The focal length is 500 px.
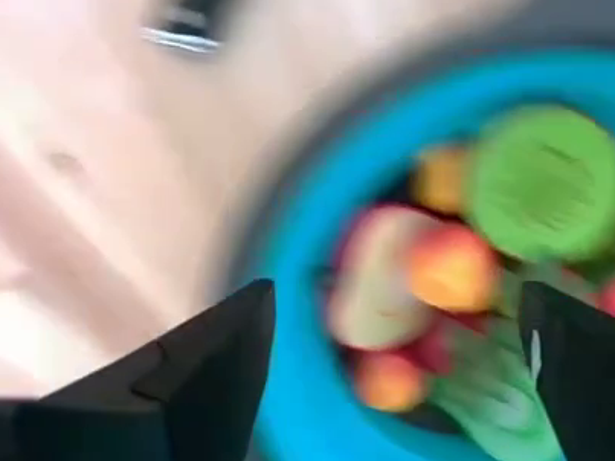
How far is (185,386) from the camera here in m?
0.07

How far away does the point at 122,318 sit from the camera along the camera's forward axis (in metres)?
0.28

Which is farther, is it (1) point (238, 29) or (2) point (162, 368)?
(1) point (238, 29)

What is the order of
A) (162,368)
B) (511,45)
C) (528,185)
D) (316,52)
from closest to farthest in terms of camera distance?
1. (162,368)
2. (511,45)
3. (528,185)
4. (316,52)

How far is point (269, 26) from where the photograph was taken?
0.20 metres

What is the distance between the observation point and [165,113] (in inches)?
9.93

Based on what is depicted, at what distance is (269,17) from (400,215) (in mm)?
95

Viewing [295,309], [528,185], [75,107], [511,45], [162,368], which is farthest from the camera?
[75,107]

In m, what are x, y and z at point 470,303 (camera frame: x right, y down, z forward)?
(0.055, 0.024, 0.161)

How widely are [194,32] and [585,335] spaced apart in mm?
167

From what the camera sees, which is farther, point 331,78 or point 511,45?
point 331,78

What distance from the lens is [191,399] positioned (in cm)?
6.7

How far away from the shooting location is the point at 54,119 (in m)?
0.26

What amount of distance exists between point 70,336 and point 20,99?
127mm

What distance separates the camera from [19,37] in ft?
0.81

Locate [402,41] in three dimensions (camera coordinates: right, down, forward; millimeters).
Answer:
(38, -75, 192)

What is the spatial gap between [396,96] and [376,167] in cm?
3.4

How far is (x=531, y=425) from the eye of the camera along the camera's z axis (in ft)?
0.60

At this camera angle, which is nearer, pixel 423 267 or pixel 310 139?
pixel 310 139

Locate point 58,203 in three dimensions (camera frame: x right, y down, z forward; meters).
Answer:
(-0.128, -0.014, 0.267)

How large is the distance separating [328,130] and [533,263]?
0.08m

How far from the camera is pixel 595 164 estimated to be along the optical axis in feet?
0.45

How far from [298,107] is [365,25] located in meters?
0.04
